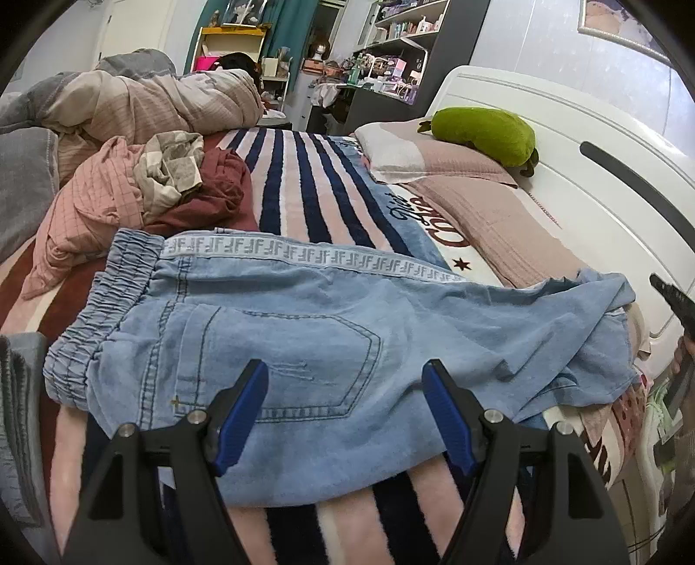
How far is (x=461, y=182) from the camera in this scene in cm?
59.5

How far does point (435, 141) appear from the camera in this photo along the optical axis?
72.6cm

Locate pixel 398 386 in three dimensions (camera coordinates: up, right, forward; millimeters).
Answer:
(-59, 33, 158)

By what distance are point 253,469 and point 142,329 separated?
113 millimetres

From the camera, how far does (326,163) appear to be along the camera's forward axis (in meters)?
0.691

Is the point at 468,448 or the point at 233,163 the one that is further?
the point at 233,163

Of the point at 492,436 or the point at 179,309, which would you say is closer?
the point at 492,436

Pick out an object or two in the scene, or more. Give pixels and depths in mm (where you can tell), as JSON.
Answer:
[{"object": "green plush", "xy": [482, 131], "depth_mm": 630}, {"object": "bundled duvet", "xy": [143, 104]}]

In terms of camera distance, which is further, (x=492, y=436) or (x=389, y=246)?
(x=389, y=246)

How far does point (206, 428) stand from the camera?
6.7 cm

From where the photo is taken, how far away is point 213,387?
5.39 inches

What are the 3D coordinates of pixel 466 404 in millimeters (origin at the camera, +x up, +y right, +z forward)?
(-39, 42, 80)

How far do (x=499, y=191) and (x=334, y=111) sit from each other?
5.132 ft

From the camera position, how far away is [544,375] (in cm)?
23.2

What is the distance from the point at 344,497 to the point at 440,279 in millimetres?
253

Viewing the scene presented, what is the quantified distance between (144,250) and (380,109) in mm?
1364

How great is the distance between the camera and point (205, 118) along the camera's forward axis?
0.605 m

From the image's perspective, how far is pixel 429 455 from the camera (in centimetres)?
13.2
